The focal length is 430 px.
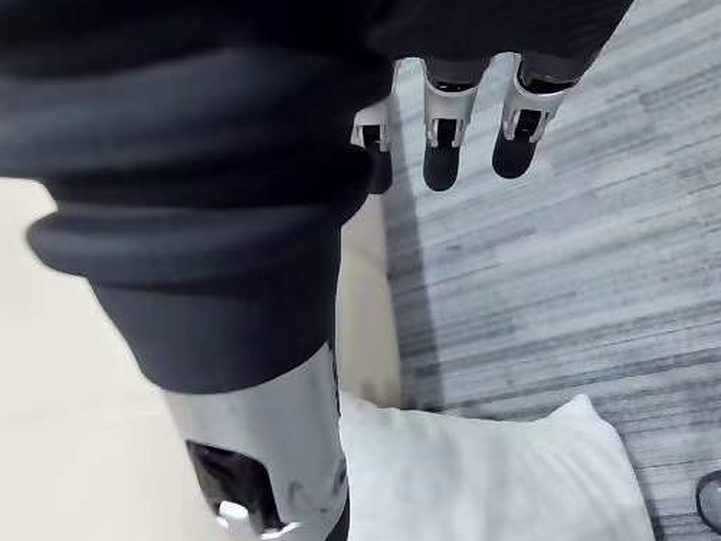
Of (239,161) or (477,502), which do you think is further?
(477,502)

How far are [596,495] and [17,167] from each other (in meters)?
0.473

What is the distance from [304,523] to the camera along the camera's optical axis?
7.2 centimetres

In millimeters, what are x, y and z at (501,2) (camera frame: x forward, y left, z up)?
(69, -23, 44)

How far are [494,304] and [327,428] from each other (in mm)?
524

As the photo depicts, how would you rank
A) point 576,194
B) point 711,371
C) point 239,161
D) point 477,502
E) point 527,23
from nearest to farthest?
point 239,161 < point 527,23 < point 477,502 < point 711,371 < point 576,194

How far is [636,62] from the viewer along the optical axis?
1.870ft

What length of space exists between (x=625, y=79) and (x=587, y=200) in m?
0.188

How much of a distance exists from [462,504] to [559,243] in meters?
0.358

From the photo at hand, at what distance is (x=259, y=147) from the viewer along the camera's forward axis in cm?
4.8

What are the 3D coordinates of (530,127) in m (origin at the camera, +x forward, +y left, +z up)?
(0.152, -0.062, 0.052)

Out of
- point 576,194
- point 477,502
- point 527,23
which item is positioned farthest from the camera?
point 576,194

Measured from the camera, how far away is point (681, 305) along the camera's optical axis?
0.457 m

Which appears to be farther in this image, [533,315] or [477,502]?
[533,315]

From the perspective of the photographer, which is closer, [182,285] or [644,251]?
[182,285]

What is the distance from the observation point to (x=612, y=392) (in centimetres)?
46.2

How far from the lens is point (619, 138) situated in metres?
0.548

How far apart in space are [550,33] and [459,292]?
0.524m

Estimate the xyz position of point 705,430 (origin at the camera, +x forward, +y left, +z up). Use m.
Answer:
(0.409, -0.342, -0.159)

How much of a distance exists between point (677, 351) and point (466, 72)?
1.529ft

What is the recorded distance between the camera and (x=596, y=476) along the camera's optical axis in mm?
402

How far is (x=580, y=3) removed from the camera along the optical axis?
0.234ft

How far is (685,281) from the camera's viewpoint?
46.1 cm
